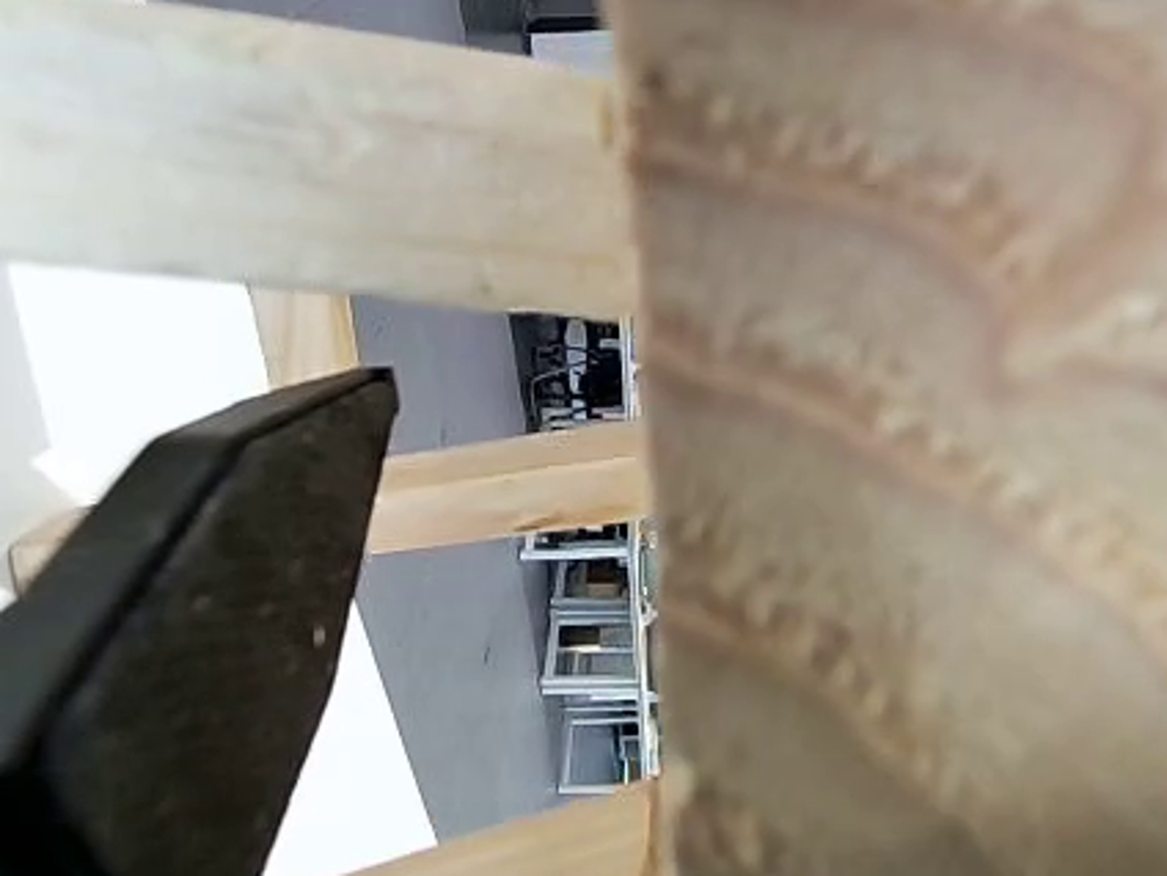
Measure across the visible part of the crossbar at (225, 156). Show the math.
Physical size ≈ 2.1 cm
Endpoints: (215, 278), (237, 15)
Size in pixels = √((237 - 215)² + (278 - 15)²) = 264 px
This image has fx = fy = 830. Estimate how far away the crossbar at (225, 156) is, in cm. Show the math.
Distance from the camera = focal length · physical size / size in pixels = 830 · 2.1 / 264 = 6.6 cm
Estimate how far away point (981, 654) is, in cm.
4.5
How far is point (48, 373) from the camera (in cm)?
24.8
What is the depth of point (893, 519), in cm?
4.3
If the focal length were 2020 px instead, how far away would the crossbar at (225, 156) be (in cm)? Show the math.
Distance from the camera = focal length · physical size / size in pixels = 2020 · 2.1 / 264 = 16.1 cm
